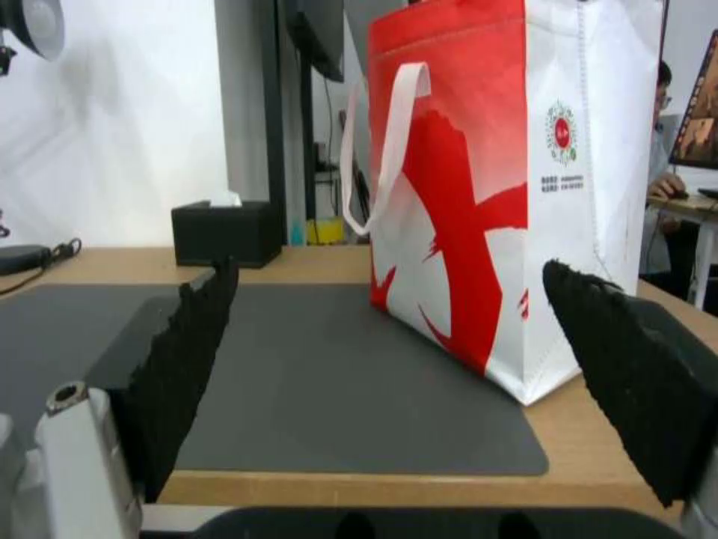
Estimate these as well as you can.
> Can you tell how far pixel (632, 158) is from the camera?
Looks like 0.380 m.
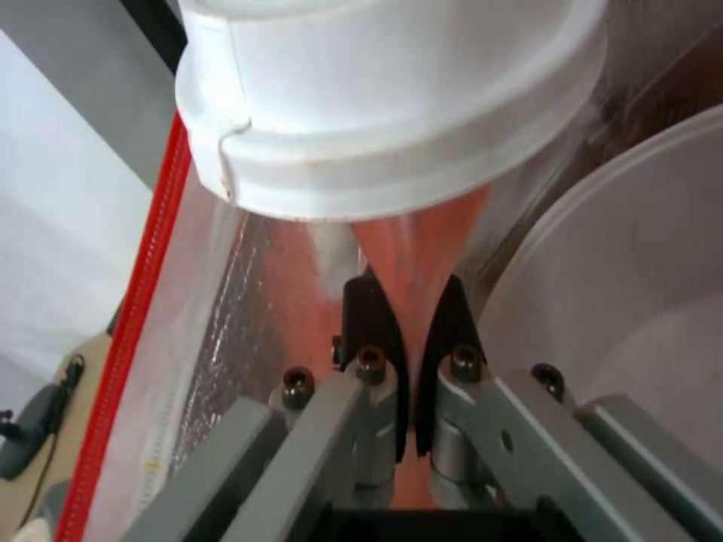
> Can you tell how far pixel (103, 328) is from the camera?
Looks like 0.808 m.
